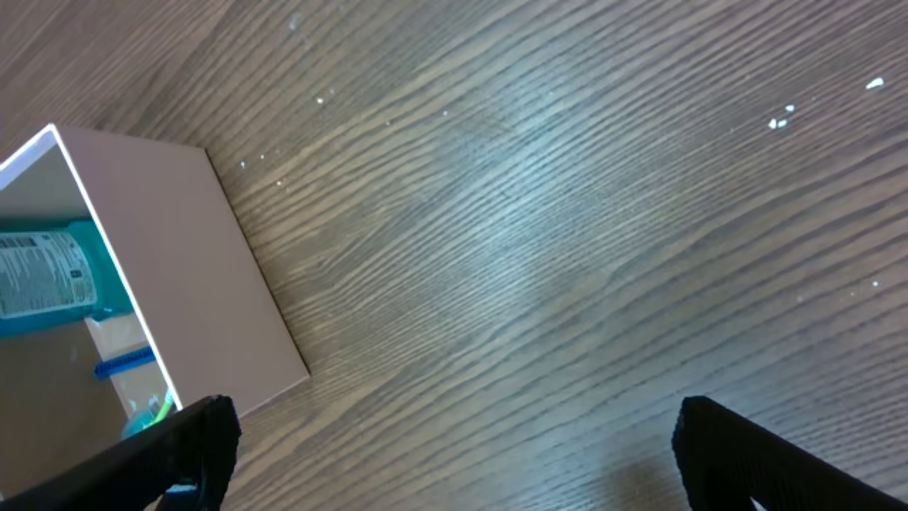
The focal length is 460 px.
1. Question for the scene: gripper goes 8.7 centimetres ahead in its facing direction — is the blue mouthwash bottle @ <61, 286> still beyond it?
yes
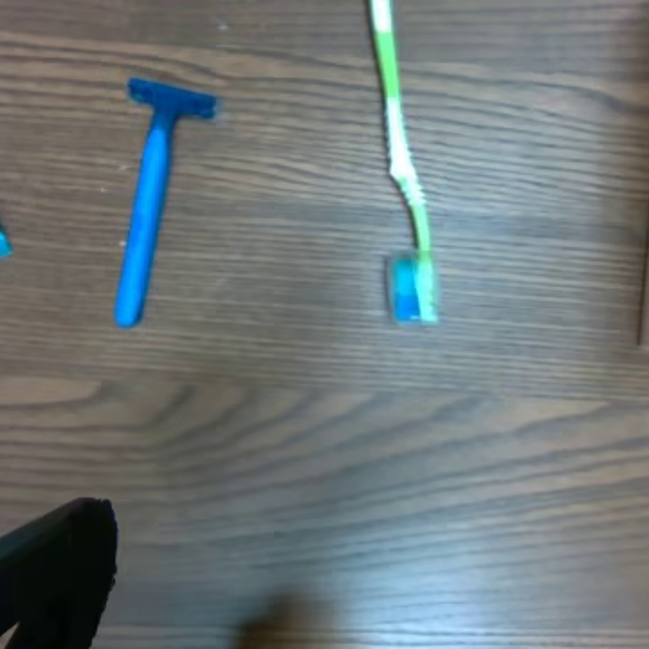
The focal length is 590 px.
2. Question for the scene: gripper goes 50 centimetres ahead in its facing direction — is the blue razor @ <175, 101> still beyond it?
no
